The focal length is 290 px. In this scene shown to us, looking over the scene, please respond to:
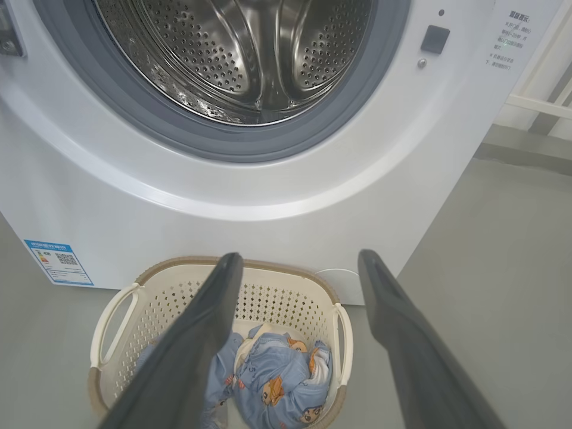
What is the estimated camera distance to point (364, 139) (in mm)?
330

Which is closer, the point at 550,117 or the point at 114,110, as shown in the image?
the point at 114,110

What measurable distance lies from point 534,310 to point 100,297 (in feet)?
2.85

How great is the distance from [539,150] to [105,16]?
1517 mm

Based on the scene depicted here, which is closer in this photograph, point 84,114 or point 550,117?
point 84,114

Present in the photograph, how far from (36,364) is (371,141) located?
21.68 inches

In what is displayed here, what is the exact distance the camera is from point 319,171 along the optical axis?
363 mm

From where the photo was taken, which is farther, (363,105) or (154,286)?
(154,286)

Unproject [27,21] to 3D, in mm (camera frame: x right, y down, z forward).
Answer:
(-221, -165, 251)

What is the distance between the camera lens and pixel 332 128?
1.068 ft

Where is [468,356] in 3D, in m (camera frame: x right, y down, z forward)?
(0.329, 0.258, 0.513)

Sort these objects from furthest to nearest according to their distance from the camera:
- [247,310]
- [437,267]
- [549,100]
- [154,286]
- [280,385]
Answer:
[549,100], [437,267], [247,310], [154,286], [280,385]

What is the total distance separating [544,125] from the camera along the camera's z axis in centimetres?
124.7

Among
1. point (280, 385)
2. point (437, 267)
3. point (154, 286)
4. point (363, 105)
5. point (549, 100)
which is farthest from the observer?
point (549, 100)

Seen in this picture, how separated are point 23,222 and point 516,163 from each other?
154.7 cm

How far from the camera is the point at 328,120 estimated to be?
31.9cm

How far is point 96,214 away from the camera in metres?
0.39

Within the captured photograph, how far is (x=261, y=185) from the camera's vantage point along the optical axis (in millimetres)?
380

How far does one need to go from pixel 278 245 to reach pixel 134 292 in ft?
0.64

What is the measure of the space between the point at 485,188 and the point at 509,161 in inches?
13.63

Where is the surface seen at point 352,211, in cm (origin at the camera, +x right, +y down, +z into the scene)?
(8.8, -0.3, 38.7)

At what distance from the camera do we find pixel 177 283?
0.45 meters

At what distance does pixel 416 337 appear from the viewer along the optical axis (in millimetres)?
70
